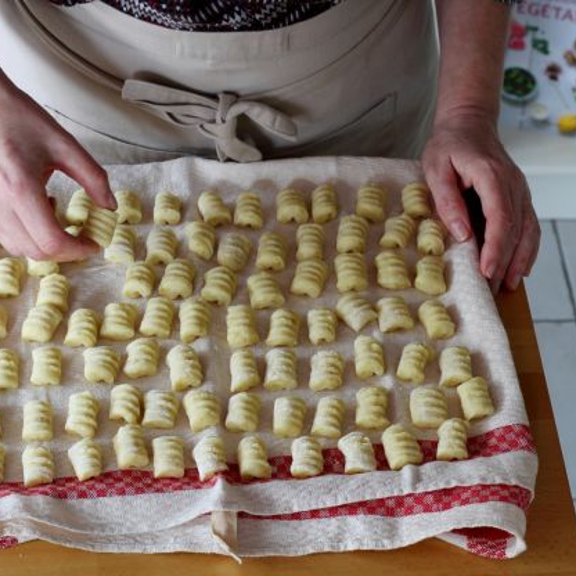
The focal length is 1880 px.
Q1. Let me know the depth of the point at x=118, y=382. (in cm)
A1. 165.2 cm.

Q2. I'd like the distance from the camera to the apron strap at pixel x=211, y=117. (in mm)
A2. 1810 mm.

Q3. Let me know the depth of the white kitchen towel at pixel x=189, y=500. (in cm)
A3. 156.1 cm.

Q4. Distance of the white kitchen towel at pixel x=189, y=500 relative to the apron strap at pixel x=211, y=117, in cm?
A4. 42.3 cm.

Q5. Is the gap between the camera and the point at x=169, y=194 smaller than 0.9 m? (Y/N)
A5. N.

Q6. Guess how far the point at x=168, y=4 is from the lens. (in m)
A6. 1.714 m.

